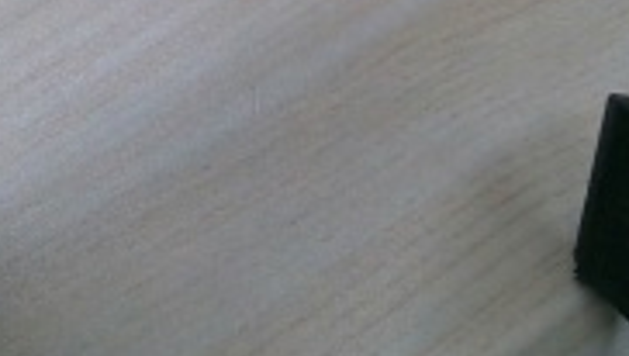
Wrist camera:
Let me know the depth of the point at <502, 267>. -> about 10.5 centimeters
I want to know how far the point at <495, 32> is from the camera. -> about 11.8 centimeters
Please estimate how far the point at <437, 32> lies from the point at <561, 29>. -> about 1.9 centimeters
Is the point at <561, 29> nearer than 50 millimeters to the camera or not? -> no
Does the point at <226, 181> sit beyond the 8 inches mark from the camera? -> no
